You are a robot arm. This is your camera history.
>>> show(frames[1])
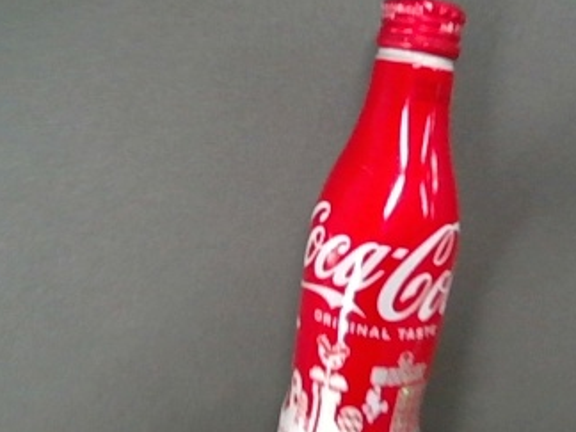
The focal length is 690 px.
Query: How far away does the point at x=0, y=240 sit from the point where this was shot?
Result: 28.3 cm
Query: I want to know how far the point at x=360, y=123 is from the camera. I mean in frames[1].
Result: 21.6 cm
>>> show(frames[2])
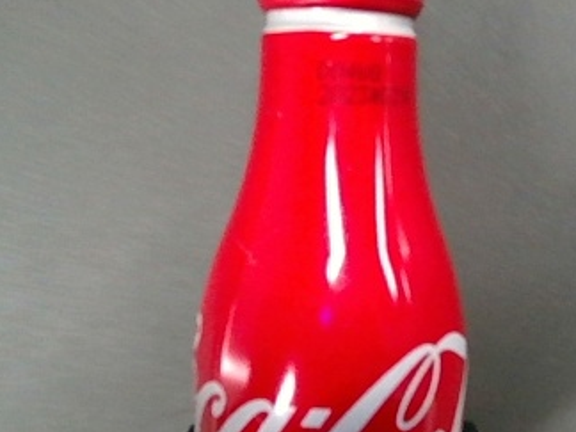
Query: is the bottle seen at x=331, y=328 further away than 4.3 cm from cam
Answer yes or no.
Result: Yes
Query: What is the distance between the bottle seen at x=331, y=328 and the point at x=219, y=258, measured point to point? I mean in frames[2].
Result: 2.4 cm
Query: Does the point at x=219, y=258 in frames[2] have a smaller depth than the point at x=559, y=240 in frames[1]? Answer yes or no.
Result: Yes
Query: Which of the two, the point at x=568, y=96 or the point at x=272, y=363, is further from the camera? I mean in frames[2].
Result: The point at x=568, y=96
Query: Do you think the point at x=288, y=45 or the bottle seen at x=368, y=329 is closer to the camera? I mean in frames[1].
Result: The bottle seen at x=368, y=329
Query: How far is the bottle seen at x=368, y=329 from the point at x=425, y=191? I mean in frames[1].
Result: 4.6 cm
